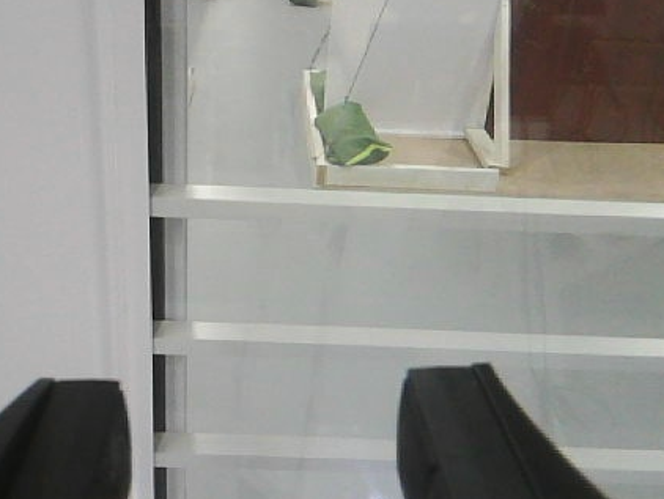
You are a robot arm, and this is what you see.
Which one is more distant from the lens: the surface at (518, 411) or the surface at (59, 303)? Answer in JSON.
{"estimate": "surface at (59, 303)"}

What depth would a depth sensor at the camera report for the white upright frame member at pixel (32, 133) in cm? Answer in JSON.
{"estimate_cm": 28.7}

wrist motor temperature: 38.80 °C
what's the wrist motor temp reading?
38.80 °C

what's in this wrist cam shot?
Two dark gripper fingers in front of white horizontal bars or shelf edges, with a green fabric-like item on a small white-edged wooden frame above them.

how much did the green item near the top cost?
Can't tell its price from a photo.

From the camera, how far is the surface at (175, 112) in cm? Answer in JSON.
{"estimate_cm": 30.7}

